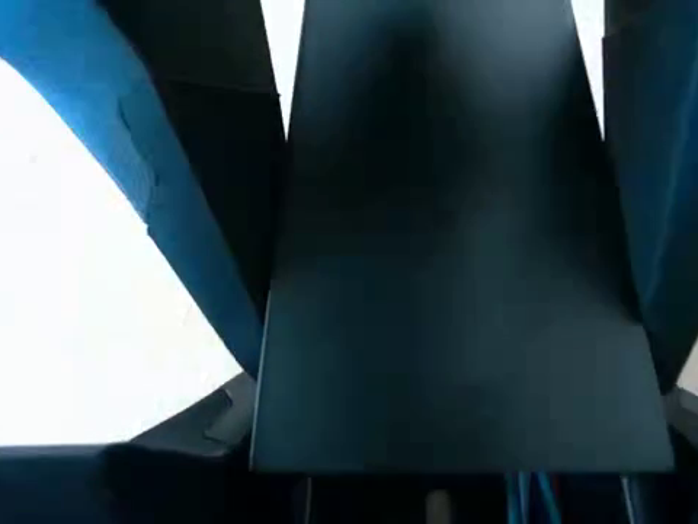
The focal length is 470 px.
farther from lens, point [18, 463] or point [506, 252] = Point [506, 252]
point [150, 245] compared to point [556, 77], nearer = Point [556, 77]
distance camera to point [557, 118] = 7.7cm
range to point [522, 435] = 6.0cm
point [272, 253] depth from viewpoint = 7.5cm
